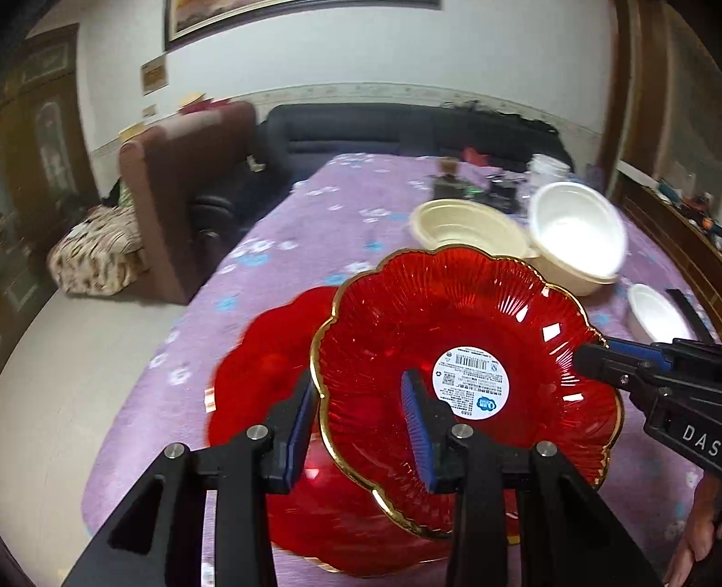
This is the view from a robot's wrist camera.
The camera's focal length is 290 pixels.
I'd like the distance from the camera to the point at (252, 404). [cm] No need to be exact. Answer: Somewhere near 17 cm.
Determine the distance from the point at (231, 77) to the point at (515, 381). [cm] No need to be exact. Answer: About 219 cm apart.
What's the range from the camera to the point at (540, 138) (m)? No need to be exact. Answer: Depth: 1.23 m.
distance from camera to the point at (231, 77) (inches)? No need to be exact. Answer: 54 in, roughly.
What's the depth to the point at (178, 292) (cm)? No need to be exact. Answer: I'd estimate 128 cm.
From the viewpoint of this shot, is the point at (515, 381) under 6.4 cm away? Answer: No.
